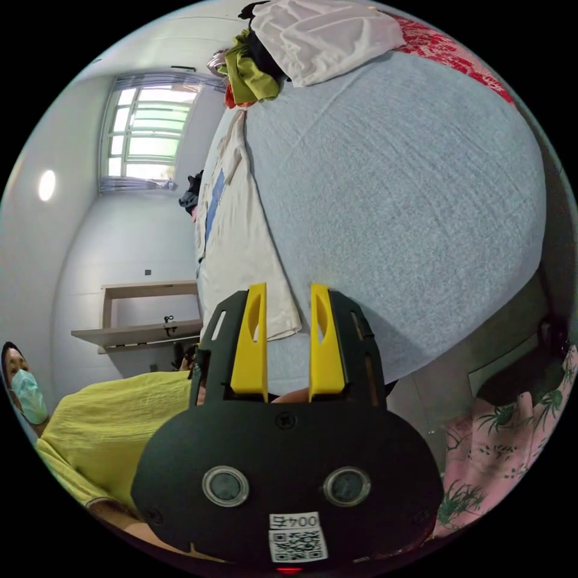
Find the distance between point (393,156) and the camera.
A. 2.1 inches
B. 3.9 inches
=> B. 3.9 inches
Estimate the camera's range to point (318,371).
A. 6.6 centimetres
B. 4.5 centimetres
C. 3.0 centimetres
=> A. 6.6 centimetres
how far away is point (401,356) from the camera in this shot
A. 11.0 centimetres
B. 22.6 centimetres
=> A. 11.0 centimetres
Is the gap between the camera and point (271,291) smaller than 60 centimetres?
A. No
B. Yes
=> B. Yes
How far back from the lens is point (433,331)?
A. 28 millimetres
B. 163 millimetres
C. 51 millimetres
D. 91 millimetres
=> D. 91 millimetres
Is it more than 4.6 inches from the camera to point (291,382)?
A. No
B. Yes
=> B. Yes
